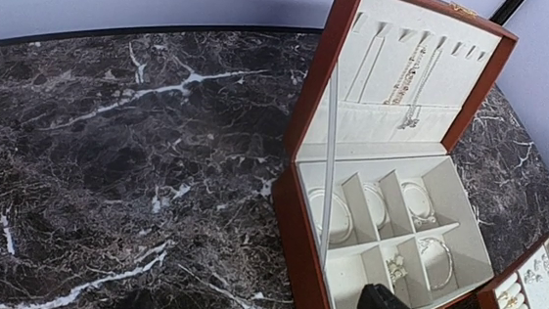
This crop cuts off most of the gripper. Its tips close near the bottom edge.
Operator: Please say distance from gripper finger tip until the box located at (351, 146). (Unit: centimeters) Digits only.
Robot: 26.0
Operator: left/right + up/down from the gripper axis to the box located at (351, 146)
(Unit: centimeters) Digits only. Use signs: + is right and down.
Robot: [9.8, 6.3]
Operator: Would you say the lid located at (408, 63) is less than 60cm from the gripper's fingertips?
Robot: Yes.
